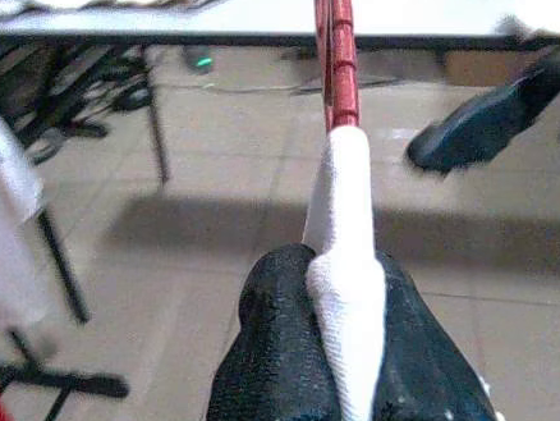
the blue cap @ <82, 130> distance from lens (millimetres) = not visible
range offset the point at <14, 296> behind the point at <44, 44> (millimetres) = 124
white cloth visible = 1
